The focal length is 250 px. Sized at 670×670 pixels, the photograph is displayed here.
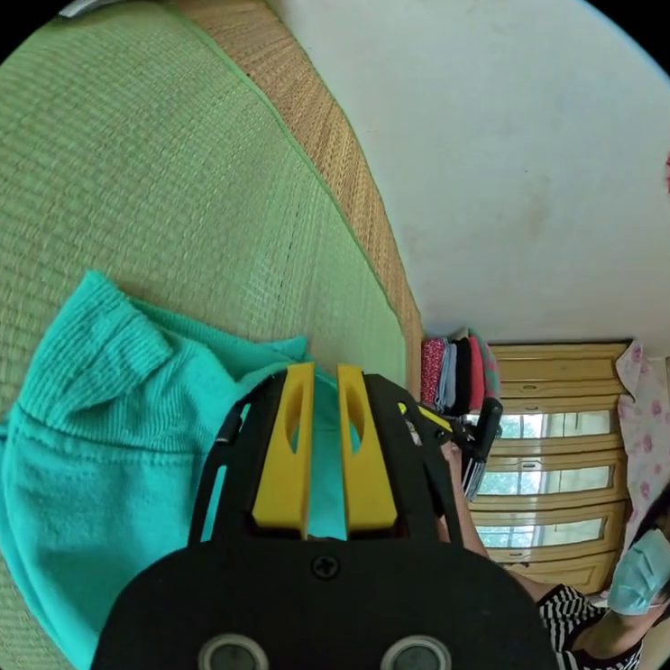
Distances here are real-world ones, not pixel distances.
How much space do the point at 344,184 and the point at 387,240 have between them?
1.007ft

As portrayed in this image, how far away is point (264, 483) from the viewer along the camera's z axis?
6.4 cm

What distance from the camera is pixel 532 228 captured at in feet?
2.10

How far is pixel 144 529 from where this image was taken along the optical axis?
83 mm

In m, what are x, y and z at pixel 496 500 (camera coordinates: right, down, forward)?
(1.074, 1.020, 1.223)

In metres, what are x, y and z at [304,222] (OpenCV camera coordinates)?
(-0.034, -0.132, 0.285)

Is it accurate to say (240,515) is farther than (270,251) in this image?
No

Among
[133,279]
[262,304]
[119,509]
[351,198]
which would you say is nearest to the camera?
[119,509]

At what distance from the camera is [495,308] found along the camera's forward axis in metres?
1.17

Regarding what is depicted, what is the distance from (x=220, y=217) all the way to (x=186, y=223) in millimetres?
32

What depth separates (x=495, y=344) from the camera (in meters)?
1.59

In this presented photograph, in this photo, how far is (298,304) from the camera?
0.27 meters

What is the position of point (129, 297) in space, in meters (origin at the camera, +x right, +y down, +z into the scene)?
(-0.107, -0.024, 0.109)

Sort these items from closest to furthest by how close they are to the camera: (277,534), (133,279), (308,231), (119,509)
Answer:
(277,534) → (119,509) → (133,279) → (308,231)

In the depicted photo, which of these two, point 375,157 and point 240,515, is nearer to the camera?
point 240,515

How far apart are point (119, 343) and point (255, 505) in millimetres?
92

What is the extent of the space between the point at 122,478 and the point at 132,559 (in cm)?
4.8

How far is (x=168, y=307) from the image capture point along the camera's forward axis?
13.2 centimetres

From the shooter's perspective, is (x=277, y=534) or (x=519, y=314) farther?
(x=519, y=314)

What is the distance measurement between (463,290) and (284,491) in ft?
3.89

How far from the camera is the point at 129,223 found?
10.8 centimetres

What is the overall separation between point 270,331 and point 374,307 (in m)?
0.34

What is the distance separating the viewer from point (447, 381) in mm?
1224
